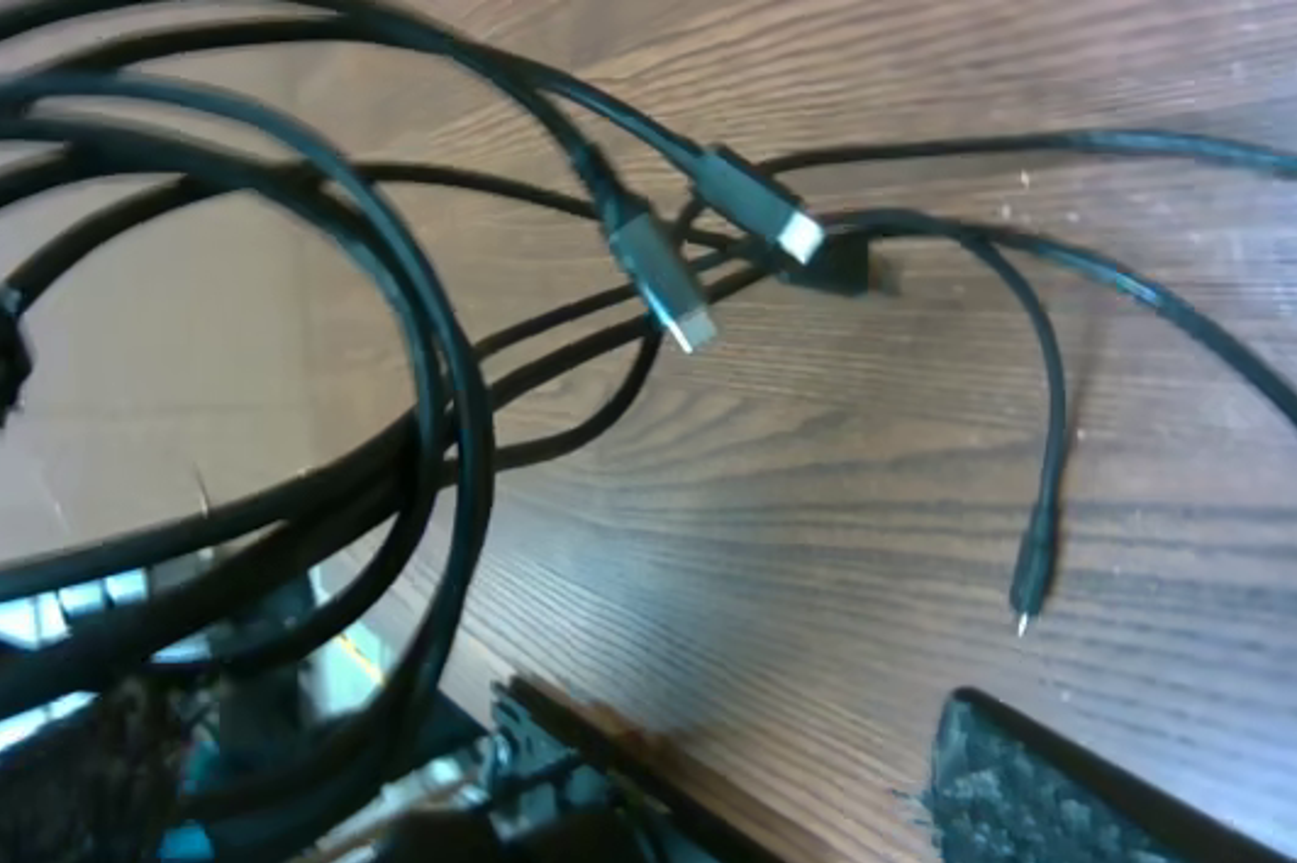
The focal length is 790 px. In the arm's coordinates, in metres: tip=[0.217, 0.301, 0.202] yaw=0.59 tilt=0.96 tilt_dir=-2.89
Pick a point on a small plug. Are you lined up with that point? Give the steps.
Small plug: pixel (1039, 539)
Going straight down, the gripper lands at: (1177, 493)
Offset right in the picture: about -0.035 m
Offset up in the picture: about -0.021 m
Picture right, in the arm's axes = (cos(yaw), sin(yaw)) = (cos(0.59), sin(0.59)) = (0.831, 0.556)
Picture up, in the arm's axes = (-sin(yaw), cos(yaw)) = (-0.556, 0.831)
Move = offset right * picture right + offset up * picture up = -0.035 * (0.831, 0.556) + (-0.021) * (-0.556, 0.831) = (-0.017, -0.037) m
Target = tip + move = (0.217, 0.301) + (-0.017, -0.037) = (0.200, 0.264) m
Length of the move = sqrt((-0.017)^2 + (-0.037)^2) = 0.041 m
Lined up (within 0.02 m)? 0.041 >= 0.02, so no
